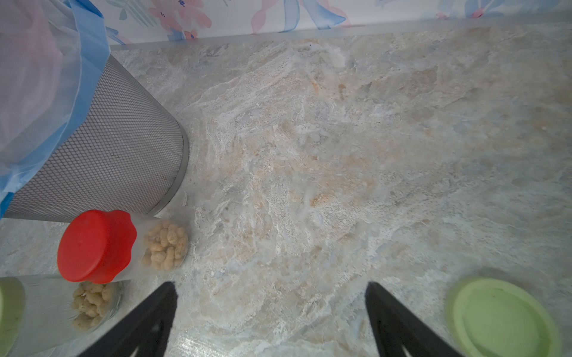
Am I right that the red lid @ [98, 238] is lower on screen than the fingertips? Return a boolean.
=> False.
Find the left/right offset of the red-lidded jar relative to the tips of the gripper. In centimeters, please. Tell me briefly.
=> 15.8 cm to the left or so.
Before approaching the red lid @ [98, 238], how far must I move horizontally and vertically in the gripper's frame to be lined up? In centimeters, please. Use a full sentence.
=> The gripper should go 17.3 cm to the left and 4.9 cm down.
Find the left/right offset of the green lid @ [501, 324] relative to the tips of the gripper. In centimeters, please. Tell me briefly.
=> 22.5 cm to the right or so.
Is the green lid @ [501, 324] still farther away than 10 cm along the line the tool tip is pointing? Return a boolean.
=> false
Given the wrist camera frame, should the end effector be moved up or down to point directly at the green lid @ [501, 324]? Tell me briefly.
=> Down, in the camera frame.
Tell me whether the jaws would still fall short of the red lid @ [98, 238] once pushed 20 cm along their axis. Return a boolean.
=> false
